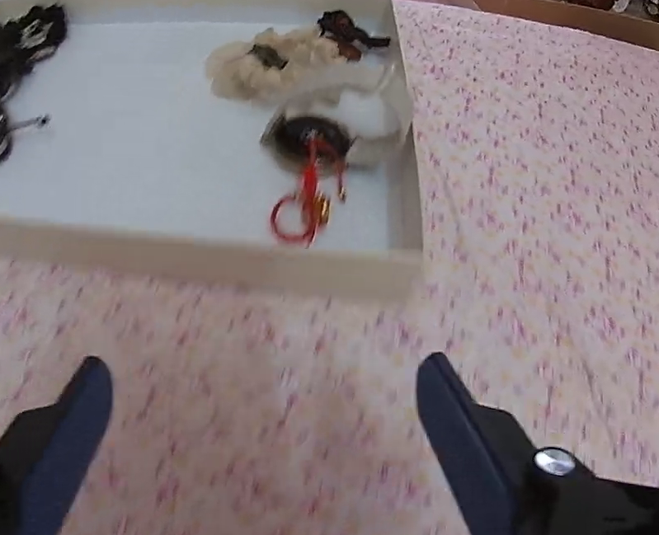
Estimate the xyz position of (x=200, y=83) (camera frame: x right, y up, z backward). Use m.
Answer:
(-0.080, 0.116, -0.299)

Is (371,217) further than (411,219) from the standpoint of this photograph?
Yes

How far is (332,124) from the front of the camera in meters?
0.266

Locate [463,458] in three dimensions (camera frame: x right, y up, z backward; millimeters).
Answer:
(27, -38, -93)

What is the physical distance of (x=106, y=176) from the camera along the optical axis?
0.246 meters

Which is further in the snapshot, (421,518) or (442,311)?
(442,311)

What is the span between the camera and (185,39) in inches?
12.95

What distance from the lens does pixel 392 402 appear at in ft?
0.633

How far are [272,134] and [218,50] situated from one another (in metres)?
0.084

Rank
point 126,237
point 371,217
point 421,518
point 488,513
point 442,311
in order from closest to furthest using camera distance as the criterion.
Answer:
point 488,513 → point 421,518 → point 126,237 → point 442,311 → point 371,217

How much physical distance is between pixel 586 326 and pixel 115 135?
271mm

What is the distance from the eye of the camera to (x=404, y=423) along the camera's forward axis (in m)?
0.188

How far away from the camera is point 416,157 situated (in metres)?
0.224

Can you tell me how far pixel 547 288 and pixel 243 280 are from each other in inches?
5.63

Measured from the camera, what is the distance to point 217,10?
1.106 feet

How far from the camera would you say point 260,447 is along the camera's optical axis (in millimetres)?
178

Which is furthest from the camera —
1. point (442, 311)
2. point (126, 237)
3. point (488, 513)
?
point (442, 311)

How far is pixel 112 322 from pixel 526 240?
0.660 ft

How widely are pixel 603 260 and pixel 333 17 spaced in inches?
9.22

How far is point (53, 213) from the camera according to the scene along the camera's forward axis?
229mm

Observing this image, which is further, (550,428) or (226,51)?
(226,51)

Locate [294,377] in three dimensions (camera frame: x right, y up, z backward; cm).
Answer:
(-1.3, -4.3, -19.6)

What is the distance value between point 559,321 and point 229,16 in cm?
30.5
